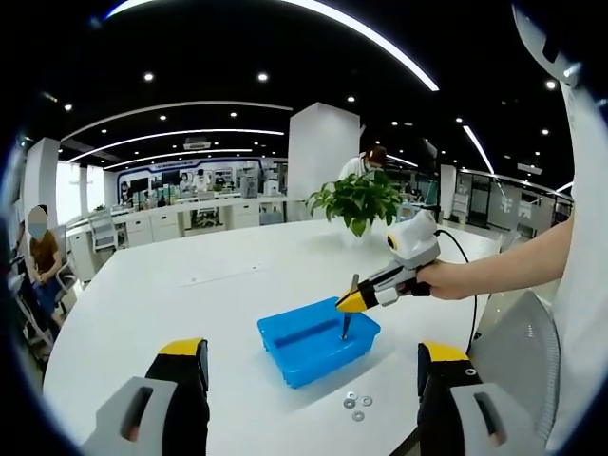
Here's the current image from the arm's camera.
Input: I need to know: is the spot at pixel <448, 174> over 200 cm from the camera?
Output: Yes.
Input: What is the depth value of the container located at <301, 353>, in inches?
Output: Estimated at 11.7 in.
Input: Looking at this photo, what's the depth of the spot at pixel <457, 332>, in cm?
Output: Maybe 32.3 cm.
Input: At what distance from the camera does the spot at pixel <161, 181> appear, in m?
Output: Close to 3.997 m.
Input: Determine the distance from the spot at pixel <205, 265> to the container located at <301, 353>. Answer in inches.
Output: About 19.3 in apart.
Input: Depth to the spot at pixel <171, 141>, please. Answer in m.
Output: The camera is 3.931 m from the spot at pixel <171, 141>.
